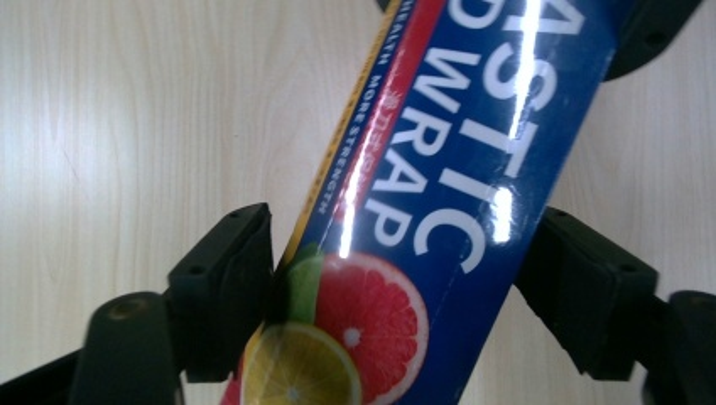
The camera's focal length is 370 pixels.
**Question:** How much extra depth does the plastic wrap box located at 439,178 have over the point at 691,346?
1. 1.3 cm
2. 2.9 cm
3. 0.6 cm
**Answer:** 2.

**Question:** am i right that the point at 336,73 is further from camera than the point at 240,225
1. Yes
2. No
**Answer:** 1.

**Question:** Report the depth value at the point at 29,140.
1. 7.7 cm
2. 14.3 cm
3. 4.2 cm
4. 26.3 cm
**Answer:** 4.

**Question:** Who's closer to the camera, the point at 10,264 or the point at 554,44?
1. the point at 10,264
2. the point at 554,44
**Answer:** 2.

